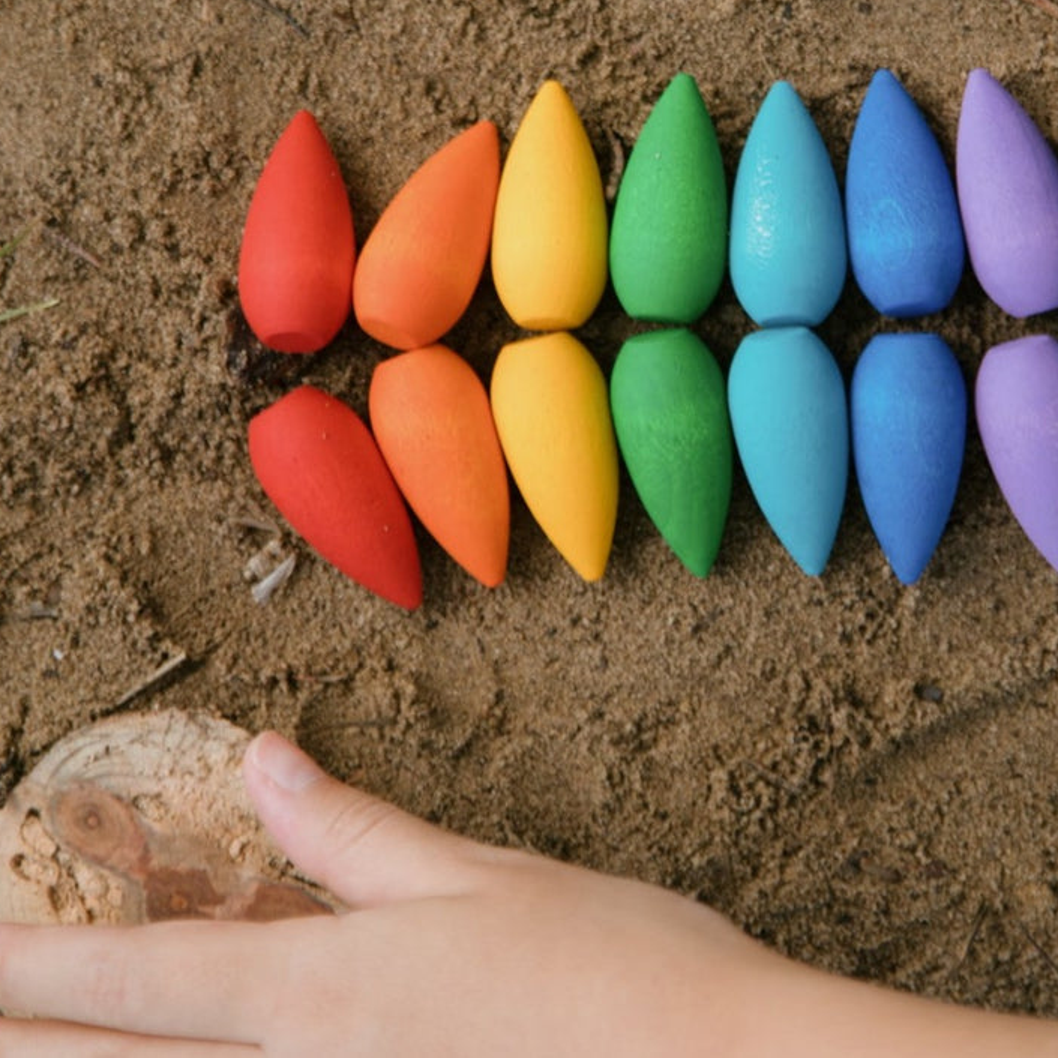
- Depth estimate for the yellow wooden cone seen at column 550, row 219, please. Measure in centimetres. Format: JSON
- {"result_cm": 32.9}
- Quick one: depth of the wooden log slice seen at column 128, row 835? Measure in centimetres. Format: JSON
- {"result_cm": 33.2}
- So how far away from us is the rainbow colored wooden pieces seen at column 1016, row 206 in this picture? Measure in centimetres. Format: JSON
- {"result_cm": 32.6}
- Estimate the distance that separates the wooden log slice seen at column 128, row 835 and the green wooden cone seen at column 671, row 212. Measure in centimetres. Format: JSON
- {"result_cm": 12.8}
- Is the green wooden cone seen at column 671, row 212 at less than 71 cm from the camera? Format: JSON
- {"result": true}
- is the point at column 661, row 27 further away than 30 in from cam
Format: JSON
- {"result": false}
